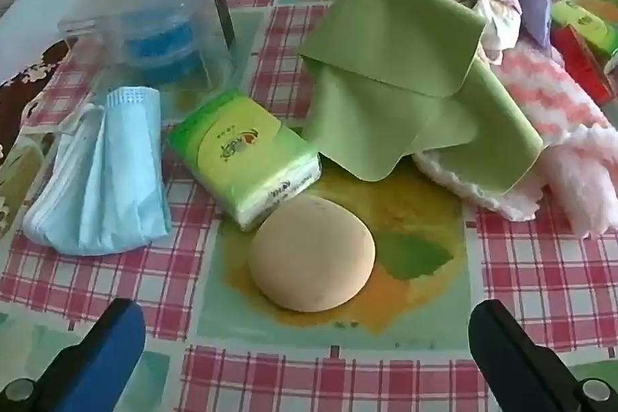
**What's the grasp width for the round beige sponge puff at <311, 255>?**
My estimate is 4.8 centimeters.

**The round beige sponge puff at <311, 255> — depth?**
The round beige sponge puff at <311, 255> sits about 16.1 centimeters away.

